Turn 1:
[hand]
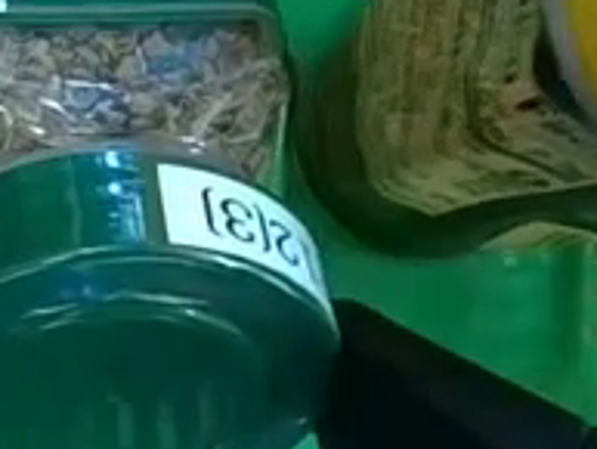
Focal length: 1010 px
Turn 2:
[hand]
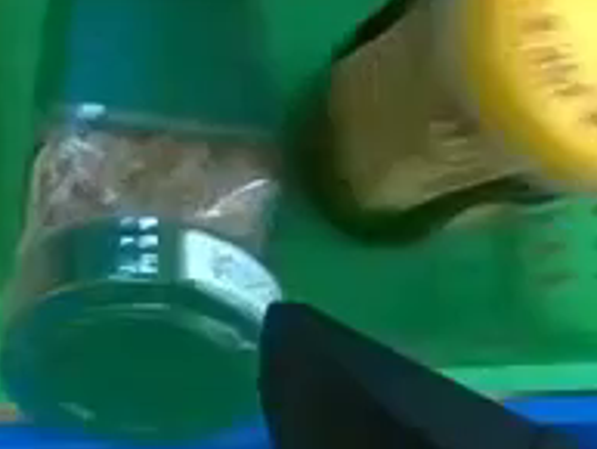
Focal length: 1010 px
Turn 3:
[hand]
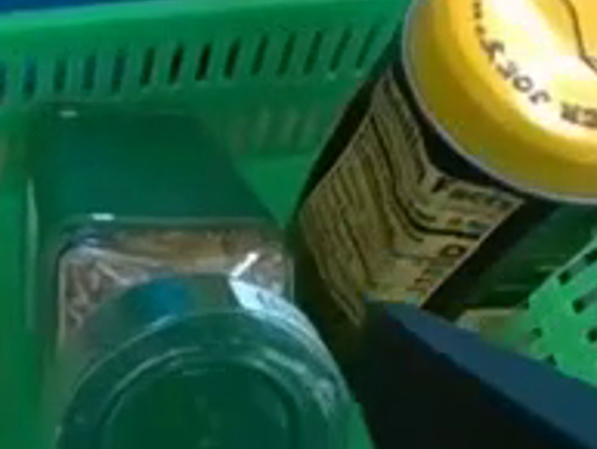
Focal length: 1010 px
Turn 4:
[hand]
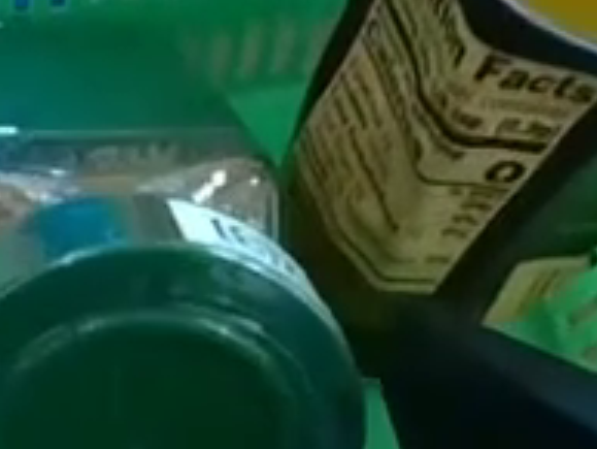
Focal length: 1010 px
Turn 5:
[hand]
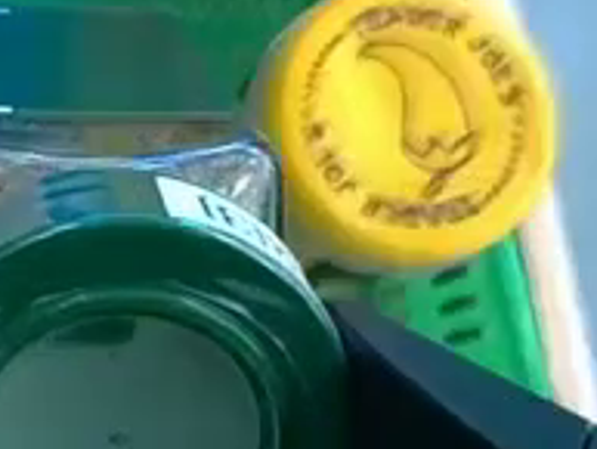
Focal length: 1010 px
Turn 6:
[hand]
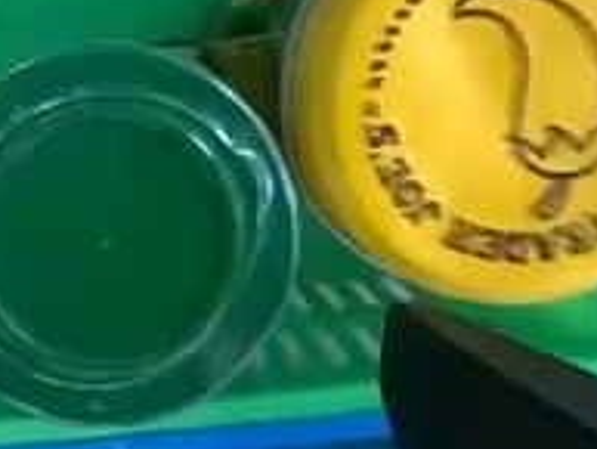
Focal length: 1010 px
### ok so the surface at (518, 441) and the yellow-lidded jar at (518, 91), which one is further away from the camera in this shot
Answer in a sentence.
The yellow-lidded jar at (518, 91), it's more distant.

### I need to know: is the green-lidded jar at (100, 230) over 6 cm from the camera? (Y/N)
Y

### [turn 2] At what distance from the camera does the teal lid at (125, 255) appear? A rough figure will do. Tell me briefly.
15 cm, roughly.

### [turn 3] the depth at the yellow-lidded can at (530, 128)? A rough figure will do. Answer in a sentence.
The yellow-lidded can at (530, 128) sits about 16 cm away.

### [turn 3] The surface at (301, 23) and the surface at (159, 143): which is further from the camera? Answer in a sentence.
The surface at (301, 23) is the farther one.

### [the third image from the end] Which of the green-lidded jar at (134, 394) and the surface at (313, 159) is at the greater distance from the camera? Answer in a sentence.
The surface at (313, 159) sits farther back.

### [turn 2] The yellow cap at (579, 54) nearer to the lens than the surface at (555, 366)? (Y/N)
Y

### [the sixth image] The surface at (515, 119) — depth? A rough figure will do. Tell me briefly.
Maybe 12 cm.

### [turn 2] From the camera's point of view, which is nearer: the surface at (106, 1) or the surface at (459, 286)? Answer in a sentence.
The surface at (106, 1) sits closer.

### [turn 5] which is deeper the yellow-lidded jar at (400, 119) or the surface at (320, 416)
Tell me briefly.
Probably the yellow-lidded jar at (400, 119).

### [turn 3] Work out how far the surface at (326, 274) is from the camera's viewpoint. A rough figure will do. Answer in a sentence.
It's 23 cm away.

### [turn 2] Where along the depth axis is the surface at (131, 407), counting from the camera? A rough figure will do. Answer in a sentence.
I'd estimate 16 cm.

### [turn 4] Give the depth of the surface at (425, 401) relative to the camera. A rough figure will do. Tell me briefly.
Roughly 11 cm.

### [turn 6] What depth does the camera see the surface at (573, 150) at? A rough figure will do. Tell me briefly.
About 12 cm.

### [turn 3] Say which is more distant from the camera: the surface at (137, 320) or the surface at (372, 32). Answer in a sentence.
The surface at (372, 32) is the more distant one.

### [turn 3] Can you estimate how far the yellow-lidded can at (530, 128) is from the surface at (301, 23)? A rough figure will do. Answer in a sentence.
It comes to 9 cm.

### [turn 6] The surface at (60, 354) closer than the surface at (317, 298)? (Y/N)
Y

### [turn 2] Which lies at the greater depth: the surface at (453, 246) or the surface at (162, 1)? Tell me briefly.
The surface at (453, 246), by depth.

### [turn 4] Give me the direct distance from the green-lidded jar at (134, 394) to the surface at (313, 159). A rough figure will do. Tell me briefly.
About 8 cm apart.

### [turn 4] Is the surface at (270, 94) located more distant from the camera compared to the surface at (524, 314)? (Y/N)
Y

